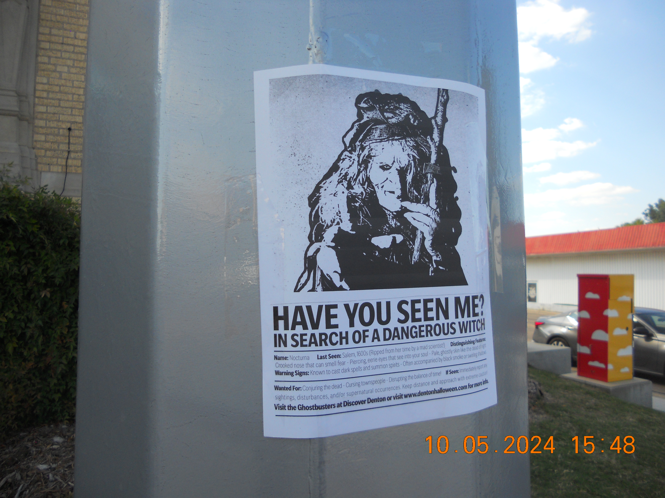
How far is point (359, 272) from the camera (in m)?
0.405
